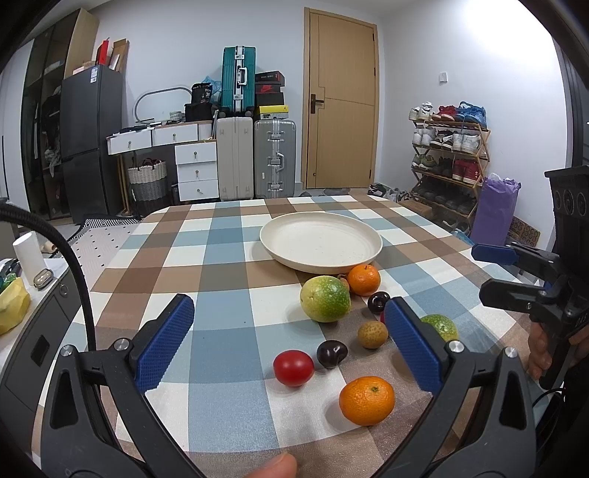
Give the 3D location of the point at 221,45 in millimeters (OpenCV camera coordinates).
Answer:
(-701, -1877, 1530)

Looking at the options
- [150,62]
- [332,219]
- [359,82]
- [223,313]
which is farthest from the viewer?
[359,82]

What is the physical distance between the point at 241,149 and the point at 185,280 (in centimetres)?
163.0

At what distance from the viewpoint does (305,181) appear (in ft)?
8.117

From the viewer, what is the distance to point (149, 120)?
1644mm

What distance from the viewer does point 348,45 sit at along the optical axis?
1.801 m

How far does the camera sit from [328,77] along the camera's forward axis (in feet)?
6.480

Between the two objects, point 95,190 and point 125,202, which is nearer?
point 95,190

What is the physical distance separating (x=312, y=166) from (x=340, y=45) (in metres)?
1.491

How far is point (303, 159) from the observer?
234.9cm

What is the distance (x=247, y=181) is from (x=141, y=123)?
4.154ft

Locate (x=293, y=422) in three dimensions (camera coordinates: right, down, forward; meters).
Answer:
(0.000, 0.138, 0.130)

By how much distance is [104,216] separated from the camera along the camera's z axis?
1524mm

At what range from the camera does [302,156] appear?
2333 mm

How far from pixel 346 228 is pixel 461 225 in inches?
58.57

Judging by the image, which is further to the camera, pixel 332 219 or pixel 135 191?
pixel 135 191

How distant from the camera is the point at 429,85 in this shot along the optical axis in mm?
1489

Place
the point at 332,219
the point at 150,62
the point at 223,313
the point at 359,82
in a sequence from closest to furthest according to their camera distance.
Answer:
the point at 223,313 < the point at 332,219 < the point at 150,62 < the point at 359,82

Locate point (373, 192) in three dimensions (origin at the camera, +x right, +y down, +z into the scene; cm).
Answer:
(85.6, -49.6, 234.3)

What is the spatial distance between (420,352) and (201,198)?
1939mm

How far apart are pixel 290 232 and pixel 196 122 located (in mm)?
1604

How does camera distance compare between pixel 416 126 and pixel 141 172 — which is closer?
pixel 141 172

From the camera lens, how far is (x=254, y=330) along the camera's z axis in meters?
0.216
